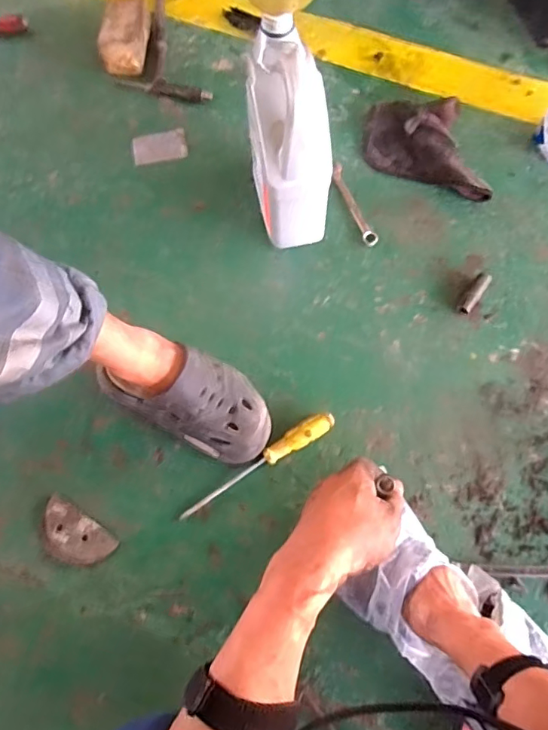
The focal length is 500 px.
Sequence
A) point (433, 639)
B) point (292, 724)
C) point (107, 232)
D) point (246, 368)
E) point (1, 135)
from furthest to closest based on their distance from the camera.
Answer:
1. point (1, 135)
2. point (107, 232)
3. point (246, 368)
4. point (433, 639)
5. point (292, 724)

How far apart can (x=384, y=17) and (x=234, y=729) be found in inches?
49.35

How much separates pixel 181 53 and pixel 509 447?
3.298ft

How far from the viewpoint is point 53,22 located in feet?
3.66

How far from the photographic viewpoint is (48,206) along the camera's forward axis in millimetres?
918

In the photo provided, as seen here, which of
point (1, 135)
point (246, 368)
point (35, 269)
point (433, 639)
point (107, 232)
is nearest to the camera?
point (35, 269)

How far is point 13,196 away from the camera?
37.51 inches

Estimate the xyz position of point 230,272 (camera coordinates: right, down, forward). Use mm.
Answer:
(-76, -162, 880)

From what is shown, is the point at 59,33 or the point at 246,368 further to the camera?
the point at 59,33

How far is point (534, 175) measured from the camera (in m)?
0.92

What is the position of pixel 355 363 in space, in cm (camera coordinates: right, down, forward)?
(13.1, -0.2, 80.6)

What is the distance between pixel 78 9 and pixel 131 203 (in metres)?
0.54

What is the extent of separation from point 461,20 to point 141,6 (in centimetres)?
66.6

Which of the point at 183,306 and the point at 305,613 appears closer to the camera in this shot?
the point at 305,613

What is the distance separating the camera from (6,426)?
0.78m

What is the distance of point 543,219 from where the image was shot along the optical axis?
883 mm

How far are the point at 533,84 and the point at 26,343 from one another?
1054 mm

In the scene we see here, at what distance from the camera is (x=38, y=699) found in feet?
2.12

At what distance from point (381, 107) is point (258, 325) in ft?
1.65

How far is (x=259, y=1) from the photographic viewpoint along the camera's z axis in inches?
24.81

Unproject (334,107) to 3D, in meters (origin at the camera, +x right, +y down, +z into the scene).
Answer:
(0.117, -0.500, 0.977)

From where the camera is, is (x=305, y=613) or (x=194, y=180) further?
(x=194, y=180)

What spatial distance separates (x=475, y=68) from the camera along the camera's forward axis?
1.02m
